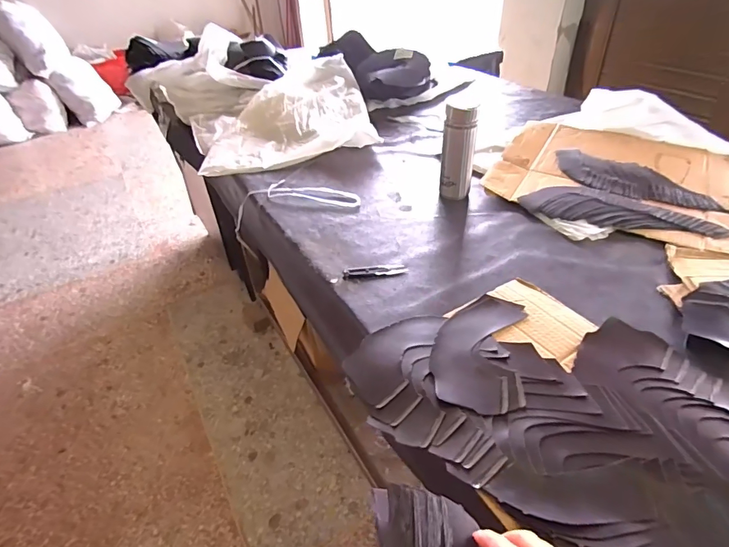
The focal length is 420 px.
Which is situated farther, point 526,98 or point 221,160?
point 526,98

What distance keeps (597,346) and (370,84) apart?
1023 millimetres

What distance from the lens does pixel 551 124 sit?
3.416 feet

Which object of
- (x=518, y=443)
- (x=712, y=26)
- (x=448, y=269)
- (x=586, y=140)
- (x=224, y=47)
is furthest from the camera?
(x=712, y=26)

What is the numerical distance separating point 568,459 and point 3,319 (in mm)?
2205

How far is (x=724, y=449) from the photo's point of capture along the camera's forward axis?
414mm

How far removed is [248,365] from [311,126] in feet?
2.775

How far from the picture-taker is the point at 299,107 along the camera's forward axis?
117.2 centimetres

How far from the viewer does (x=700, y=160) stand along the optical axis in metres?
0.889

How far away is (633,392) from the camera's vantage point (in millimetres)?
466

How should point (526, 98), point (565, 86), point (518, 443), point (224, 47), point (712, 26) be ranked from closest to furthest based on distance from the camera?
point (518, 443) → point (526, 98) → point (224, 47) → point (712, 26) → point (565, 86)

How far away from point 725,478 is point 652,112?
951 millimetres

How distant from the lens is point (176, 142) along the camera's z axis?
132.2cm

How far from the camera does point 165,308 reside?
170.5 cm

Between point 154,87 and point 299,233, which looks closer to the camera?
point 299,233

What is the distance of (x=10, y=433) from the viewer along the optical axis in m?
1.457

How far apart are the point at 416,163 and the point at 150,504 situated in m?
1.151

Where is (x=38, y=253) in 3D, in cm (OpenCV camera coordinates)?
(-169.7, -10.5, 223.2)

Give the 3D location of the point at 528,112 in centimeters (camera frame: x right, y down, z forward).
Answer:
(48.0, -47.1, 121.2)

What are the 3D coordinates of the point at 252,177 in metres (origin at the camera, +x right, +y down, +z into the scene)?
(-0.257, -0.221, 0.973)

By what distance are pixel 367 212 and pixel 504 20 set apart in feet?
6.796

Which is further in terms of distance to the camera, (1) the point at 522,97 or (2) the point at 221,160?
(1) the point at 522,97

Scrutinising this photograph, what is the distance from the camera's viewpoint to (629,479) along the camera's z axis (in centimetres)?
38.9
